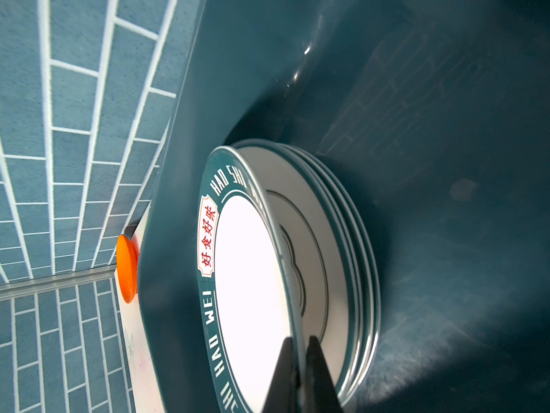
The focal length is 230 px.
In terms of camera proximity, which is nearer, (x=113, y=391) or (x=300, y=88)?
(x=300, y=88)

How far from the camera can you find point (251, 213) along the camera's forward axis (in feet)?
0.498

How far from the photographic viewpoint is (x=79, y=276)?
2.526 feet

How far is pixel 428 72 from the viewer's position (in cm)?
11.2

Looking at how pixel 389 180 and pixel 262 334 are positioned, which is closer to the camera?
pixel 389 180

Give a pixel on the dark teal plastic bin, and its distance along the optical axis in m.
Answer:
(463,179), 0.101 m

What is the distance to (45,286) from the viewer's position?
2.376 feet

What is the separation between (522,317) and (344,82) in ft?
0.476

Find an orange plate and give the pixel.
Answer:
(127,264)

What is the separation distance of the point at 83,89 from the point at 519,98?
0.375 m

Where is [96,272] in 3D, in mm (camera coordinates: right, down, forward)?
(-563, 199, 795)

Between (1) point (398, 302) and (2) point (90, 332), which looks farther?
(2) point (90, 332)

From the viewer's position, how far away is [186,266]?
0.277 m

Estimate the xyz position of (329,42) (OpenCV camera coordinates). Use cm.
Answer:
(3.6, -10.0, 15.3)

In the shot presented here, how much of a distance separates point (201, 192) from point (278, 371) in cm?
16.2

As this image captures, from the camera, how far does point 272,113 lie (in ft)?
0.619

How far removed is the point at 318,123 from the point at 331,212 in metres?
0.072

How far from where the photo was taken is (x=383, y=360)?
0.131 m

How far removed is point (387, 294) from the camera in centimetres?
12.9
